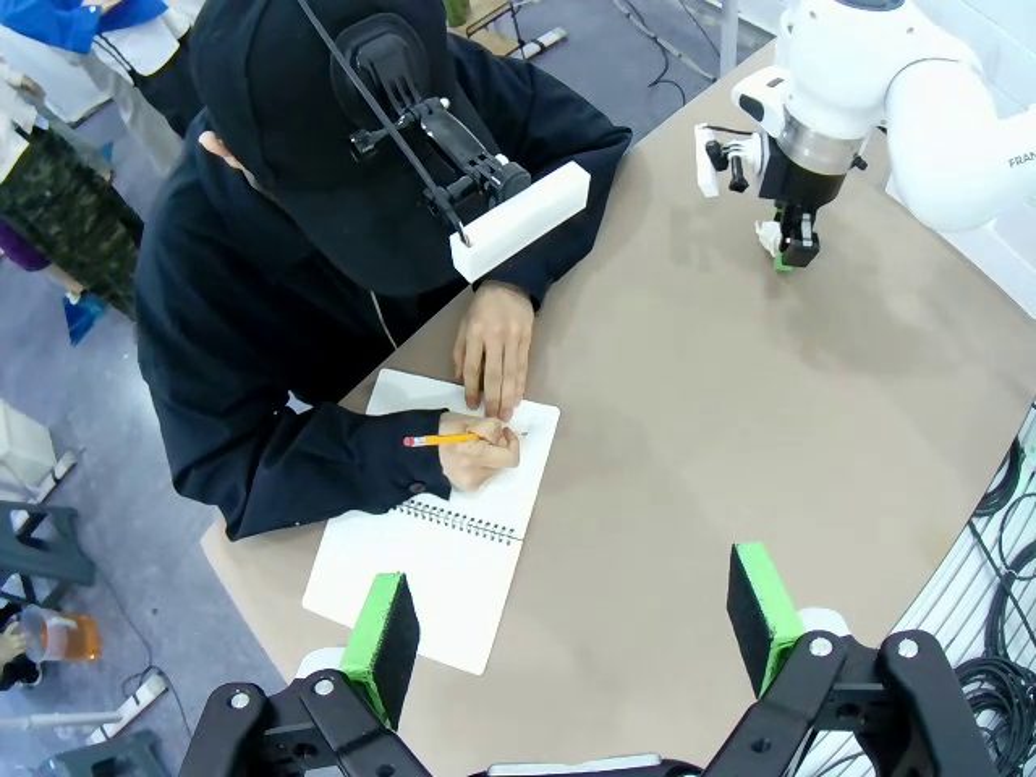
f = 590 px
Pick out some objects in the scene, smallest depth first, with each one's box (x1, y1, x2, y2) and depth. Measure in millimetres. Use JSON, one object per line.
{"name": "white spiral notebook", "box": [303, 369, 560, 675], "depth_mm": 574}
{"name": "orange liquid container", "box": [19, 607, 102, 662], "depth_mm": 1271}
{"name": "dark gray stool", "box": [0, 500, 96, 609], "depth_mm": 1302}
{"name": "blue cloth", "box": [63, 293, 107, 346], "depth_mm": 1948}

